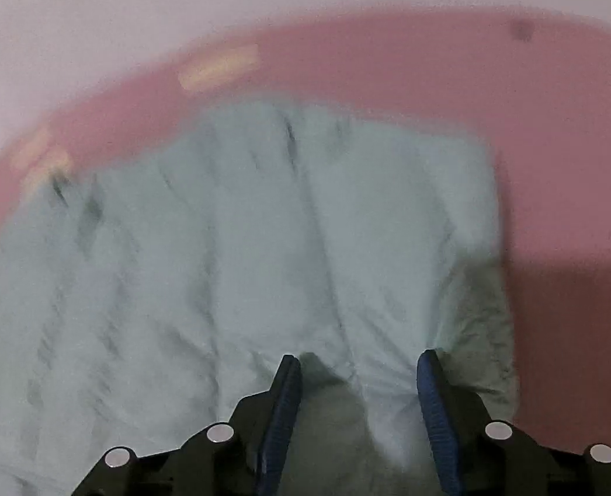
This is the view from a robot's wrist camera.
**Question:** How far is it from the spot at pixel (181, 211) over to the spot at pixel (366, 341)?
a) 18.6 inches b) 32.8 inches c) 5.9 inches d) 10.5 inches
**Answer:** c) 5.9 inches

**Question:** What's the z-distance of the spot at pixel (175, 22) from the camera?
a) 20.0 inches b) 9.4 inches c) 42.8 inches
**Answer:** a) 20.0 inches

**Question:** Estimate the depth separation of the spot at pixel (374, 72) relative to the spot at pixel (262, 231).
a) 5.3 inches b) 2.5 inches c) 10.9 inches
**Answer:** a) 5.3 inches

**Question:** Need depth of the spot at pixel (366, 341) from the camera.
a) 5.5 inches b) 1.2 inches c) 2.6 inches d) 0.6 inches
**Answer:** a) 5.5 inches

